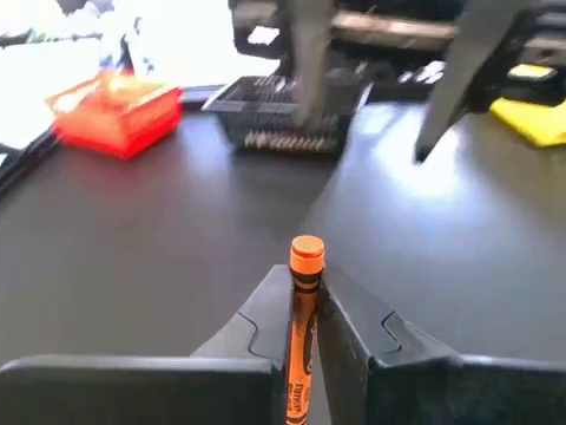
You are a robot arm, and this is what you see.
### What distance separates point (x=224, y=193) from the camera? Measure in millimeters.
Estimated at 352 millimeters.

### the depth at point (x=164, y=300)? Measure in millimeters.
Roughly 251 millimeters.

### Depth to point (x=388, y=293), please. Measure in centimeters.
24.9 centimeters or so.

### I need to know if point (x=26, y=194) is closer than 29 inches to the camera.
yes

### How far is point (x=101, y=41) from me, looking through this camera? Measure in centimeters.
About 171.6 centimeters from the camera.

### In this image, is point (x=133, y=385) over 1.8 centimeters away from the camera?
yes

